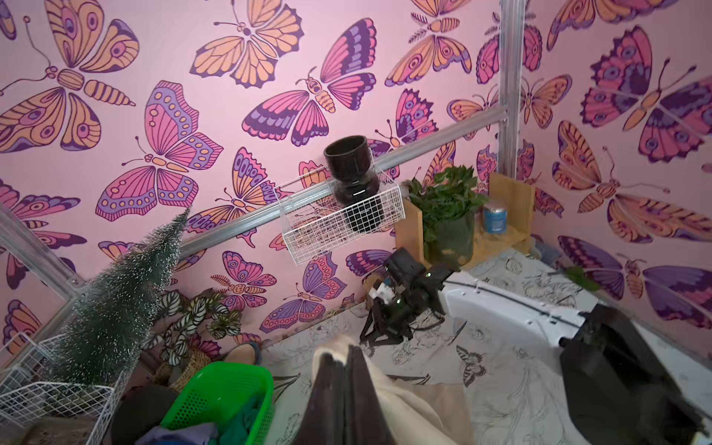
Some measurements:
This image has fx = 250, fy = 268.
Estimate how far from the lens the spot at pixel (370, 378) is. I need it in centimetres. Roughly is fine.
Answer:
8 cm.
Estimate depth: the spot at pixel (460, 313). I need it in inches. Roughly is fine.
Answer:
15 in.
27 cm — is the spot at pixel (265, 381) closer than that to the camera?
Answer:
No.
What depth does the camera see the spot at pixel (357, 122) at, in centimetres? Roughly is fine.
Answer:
64 cm.
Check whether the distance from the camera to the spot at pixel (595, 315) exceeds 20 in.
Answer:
No.
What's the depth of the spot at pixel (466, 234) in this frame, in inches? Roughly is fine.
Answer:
27 in.
